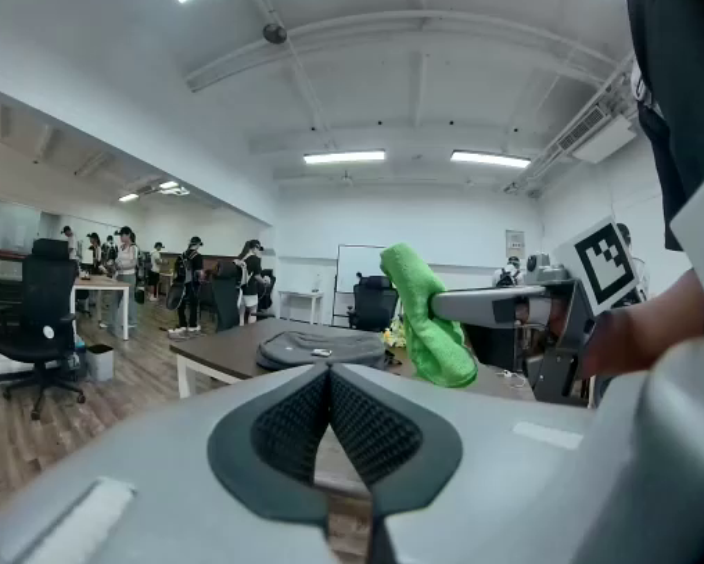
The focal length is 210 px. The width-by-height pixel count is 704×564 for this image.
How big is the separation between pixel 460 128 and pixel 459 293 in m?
3.58

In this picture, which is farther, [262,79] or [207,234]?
[207,234]

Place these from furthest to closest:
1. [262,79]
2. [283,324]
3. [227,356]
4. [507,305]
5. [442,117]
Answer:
1. [442,117]
2. [262,79]
3. [283,324]
4. [227,356]
5. [507,305]

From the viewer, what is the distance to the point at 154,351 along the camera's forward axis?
178.3 centimetres

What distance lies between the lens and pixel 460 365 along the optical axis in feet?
0.56

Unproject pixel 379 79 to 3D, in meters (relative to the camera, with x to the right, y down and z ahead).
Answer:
(0.401, -2.412, 1.876)

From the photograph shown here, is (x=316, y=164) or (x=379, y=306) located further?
(x=316, y=164)

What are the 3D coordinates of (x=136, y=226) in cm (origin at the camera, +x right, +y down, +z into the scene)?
(-643.5, -156.2, 423.7)

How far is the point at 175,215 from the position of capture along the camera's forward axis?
4518 mm

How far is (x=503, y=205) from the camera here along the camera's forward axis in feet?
11.91

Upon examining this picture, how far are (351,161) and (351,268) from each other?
201.8 centimetres

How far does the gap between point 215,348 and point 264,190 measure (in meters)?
3.80

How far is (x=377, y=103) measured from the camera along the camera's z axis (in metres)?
2.24

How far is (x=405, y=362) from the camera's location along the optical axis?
2.750ft

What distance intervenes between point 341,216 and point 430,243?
1.82 m

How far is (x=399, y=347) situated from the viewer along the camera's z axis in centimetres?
101.8

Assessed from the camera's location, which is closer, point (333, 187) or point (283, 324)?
point (283, 324)

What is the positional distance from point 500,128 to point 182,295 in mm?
5494

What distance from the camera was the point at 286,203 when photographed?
4.27m

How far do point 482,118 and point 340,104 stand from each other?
2.03 metres

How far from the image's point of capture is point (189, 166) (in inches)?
75.34

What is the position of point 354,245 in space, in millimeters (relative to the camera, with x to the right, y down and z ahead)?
(44, -660, 3787)

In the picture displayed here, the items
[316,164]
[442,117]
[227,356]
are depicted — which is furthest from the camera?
[316,164]
